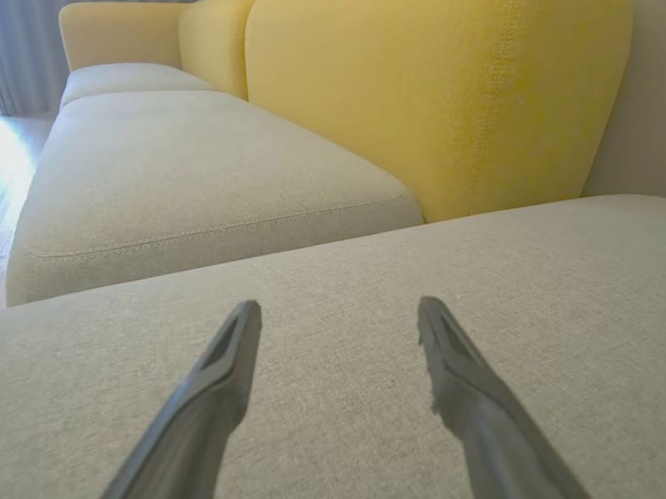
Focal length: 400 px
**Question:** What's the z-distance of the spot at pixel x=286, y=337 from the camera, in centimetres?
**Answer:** 23.7cm.

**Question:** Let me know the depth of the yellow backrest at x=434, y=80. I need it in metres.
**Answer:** 0.622m.

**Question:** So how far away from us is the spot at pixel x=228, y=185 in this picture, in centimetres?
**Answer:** 55.1cm.

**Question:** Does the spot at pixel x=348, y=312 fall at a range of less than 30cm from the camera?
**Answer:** Yes.

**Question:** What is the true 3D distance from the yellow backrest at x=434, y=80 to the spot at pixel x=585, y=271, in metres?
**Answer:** 0.416m.

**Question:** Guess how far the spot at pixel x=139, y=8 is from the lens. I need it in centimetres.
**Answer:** 235.4cm.

